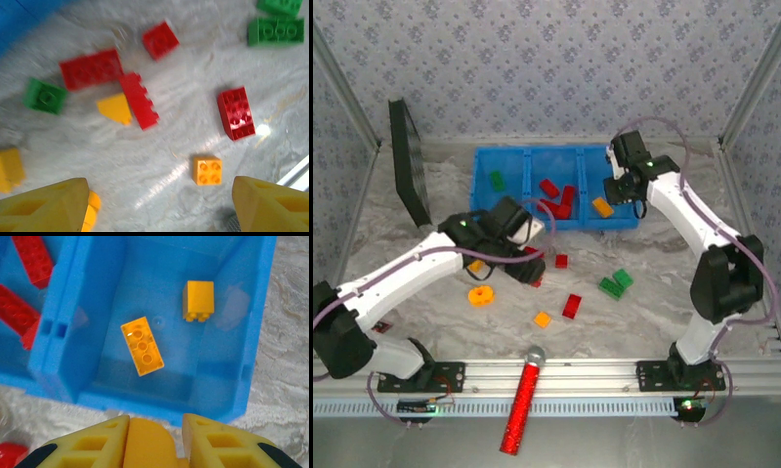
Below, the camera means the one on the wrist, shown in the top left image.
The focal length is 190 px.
The arm's lateral step to align the jaws with the green brick at (46, 95) is 12.4 cm to the left.
Aligning the TCP with the yellow wedge at (115, 107) requires a shift to the left.
Only counting the approach direction, the yellow wedge at (115, 107) is forward of the fingertip plane by 11.9 cm.
